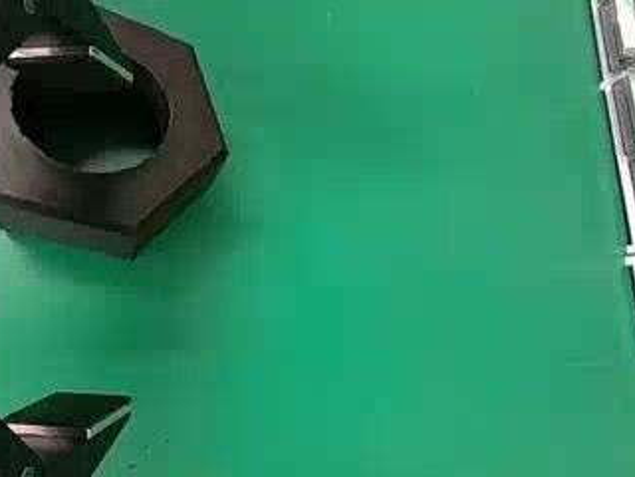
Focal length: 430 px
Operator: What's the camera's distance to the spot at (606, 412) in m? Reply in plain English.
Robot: It's 0.305 metres away.
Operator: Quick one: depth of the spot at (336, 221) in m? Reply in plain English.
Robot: 0.246 metres from the camera.
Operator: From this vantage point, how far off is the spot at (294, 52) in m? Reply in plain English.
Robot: I'd estimate 0.259 metres.
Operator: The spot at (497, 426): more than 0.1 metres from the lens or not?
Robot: yes
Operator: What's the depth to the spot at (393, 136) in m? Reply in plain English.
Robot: Its depth is about 0.277 metres.
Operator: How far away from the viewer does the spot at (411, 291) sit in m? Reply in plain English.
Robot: Estimated at 0.257 metres.
